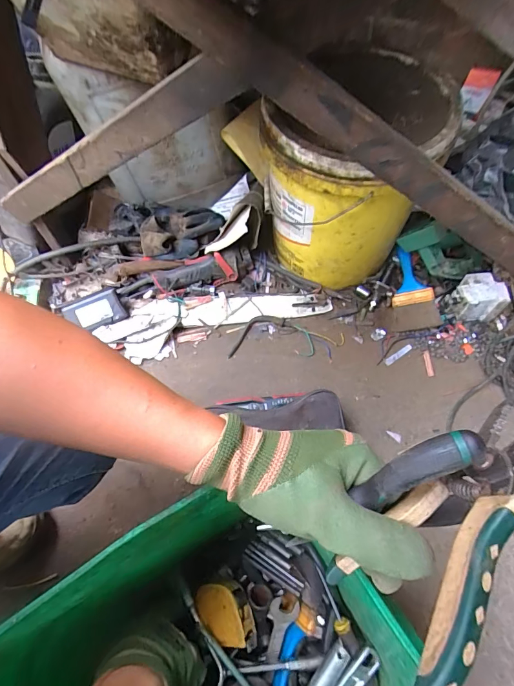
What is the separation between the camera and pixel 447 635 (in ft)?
0.490

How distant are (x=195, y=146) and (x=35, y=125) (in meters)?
0.279

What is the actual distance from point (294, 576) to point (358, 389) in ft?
1.074

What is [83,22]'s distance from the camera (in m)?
0.448

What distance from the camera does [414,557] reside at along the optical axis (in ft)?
0.672

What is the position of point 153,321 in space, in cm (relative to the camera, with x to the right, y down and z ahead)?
(-20.5, -4.3, 74.0)

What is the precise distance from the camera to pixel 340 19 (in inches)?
13.29

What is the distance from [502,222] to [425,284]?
276mm

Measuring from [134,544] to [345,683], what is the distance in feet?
1.133

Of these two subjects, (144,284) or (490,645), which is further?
(144,284)

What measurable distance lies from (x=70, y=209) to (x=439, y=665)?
2.865 ft

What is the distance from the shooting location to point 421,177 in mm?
451

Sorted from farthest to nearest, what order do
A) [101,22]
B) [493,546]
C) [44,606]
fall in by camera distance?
[101,22] > [44,606] > [493,546]

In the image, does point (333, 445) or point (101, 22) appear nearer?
point (333, 445)

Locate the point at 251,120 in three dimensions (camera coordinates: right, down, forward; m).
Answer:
(-0.011, -0.427, 0.717)

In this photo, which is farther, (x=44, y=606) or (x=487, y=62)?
(x=487, y=62)

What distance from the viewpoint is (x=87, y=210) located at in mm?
762

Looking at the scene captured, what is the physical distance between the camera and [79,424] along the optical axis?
0.228m

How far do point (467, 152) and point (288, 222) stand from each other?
29.8 centimetres

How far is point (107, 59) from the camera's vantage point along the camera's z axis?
50.1 centimetres

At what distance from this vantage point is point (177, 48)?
1.568 ft

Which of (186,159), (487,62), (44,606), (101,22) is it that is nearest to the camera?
(44,606)

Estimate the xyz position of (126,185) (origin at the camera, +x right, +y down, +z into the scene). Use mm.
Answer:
(-258, -312, 741)
